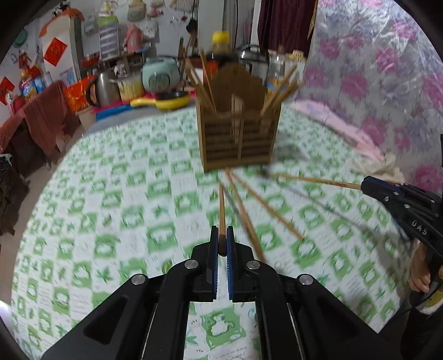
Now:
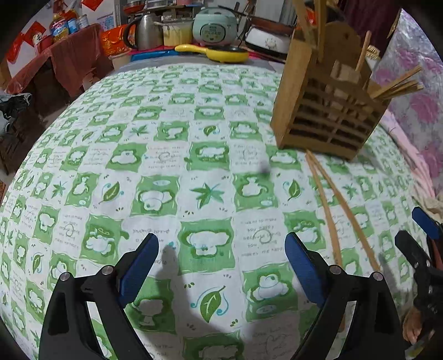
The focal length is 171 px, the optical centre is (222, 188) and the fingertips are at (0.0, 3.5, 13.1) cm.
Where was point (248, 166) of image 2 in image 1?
[183, 189]
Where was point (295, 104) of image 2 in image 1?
[203, 143]
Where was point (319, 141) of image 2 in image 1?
[233, 159]
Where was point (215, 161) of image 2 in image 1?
[163, 192]
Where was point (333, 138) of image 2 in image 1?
[242, 153]
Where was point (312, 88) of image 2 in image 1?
[211, 128]
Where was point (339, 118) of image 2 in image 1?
[239, 140]
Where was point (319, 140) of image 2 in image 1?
[233, 158]
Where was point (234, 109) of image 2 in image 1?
[175, 153]
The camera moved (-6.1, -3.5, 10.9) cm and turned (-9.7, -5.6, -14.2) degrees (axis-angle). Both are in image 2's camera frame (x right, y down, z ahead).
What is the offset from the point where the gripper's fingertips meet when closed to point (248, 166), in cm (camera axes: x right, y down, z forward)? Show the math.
Match in image 1: (183, 189)
Lens distortion: small
Without the rotation = (183, 189) rotated by (9.7, 5.6, 14.2) degrees = (204, 153)
Disparity in x = 204 - 248 = -44 px
Pixels from centre = 204 - 222 = -18 px
Depth = (focal length * move right - pixels from centre * move ahead) / disparity = (171 * (-6.1) - (-18) * 10.9) / (-44) = (-1043.1 - (-196.2)) / (-44) = -846.9 / (-44) = 19.2 cm
Right of the camera ~ 3.0 cm
Down from the camera ~ -2.6 cm
From the fingertips = (right, down, depth) - fingertips = (3.0, -2.6, 19.2) - (0.0, 3.5, 13.1) = (3.0, -6.1, 6.1) cm
Between the fingers? no
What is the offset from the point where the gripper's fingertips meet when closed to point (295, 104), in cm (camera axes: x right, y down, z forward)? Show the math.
Match in image 1: (203, 143)
Lens distortion: too large to triangulate
Estimated depth ~ 15.5 cm
Right of the camera ~ 7.9 cm
Down from the camera ~ -9.1 cm
From the fingertips = (right, down, depth) - fingertips = (7.9, -9.1, 15.5) - (0.0, 3.5, 13.1) = (7.9, -12.6, 2.4) cm
Between the fingers? no
